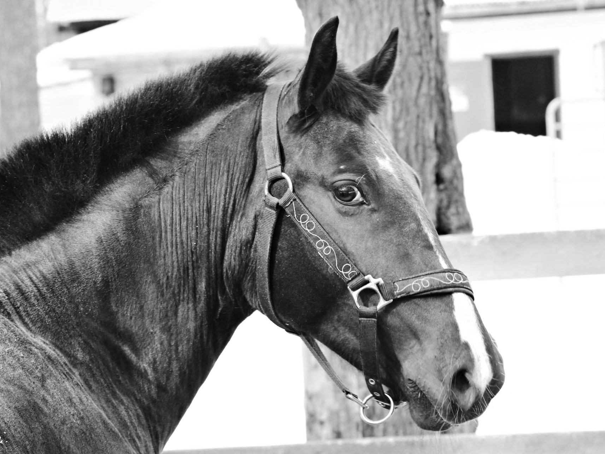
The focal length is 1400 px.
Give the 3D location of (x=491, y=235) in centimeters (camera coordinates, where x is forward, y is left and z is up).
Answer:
(622, -84, -4)

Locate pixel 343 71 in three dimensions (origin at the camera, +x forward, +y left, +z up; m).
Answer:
(4.30, -0.13, 0.48)

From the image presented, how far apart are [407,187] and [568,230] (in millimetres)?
2532

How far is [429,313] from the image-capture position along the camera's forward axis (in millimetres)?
3788

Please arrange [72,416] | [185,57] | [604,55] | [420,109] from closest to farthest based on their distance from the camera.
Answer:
[72,416] → [420,109] → [604,55] → [185,57]

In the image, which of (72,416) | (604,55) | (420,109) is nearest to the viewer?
(72,416)

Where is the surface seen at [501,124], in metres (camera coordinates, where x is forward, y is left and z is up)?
(34.17, -4.85, 2.49)

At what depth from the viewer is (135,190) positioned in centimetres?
410

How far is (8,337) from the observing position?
3.68m

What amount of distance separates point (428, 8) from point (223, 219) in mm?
3703

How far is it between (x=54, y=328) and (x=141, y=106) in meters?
0.76

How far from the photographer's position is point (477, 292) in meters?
11.9

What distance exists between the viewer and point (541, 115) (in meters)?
34.0

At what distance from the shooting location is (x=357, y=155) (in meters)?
3.97

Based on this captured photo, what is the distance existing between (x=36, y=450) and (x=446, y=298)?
3.76 feet

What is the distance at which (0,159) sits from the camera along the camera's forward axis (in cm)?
410

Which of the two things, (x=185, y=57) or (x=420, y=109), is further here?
(x=185, y=57)

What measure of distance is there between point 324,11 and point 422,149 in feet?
3.07

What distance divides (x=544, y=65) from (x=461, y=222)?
2715cm

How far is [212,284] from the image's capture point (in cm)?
420

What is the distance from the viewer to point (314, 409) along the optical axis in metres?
7.04
